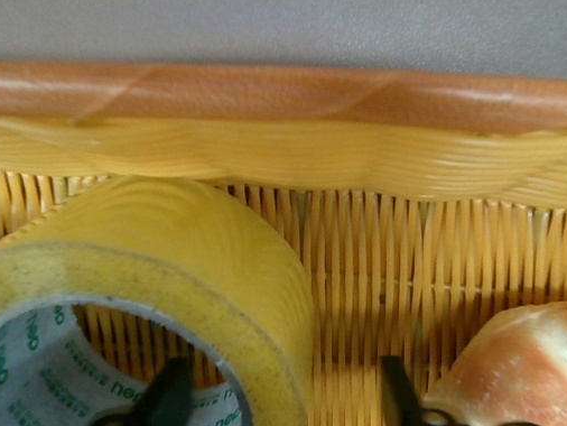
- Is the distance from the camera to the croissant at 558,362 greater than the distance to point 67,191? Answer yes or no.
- No.
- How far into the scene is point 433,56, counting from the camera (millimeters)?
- 143 millimeters.
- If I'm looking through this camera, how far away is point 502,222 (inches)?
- 5.9 inches.
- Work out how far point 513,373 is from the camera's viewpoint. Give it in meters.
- 0.131 meters.
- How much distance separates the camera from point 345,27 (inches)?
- 5.6 inches.
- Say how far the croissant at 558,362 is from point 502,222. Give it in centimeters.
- 4.9 centimeters.
